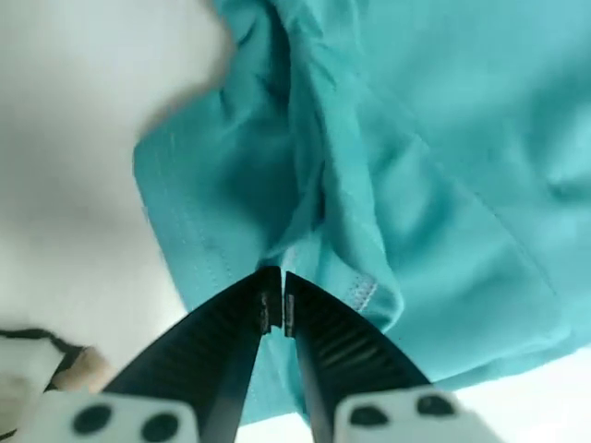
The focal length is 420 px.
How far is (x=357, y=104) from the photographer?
118mm

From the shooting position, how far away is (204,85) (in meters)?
0.117

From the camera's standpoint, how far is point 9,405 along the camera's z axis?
5.60 inches

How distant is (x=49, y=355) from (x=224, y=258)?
73mm

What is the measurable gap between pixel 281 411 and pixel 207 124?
0.372 feet

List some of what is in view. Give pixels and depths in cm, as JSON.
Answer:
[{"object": "teal shirt", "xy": [442, 138], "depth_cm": 12.4}]

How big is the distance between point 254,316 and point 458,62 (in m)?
0.089

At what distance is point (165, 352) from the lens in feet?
0.304

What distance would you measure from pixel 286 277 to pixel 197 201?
0.121ft

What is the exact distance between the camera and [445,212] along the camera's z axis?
128 mm

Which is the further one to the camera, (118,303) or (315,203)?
(118,303)

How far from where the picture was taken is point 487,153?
126 millimetres

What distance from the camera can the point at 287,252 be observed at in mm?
131

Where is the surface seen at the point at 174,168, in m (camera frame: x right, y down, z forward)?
(-0.039, -0.016, 0.126)

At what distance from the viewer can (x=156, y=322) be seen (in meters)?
0.148

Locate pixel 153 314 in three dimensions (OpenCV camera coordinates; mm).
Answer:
(-53, 32, 146)
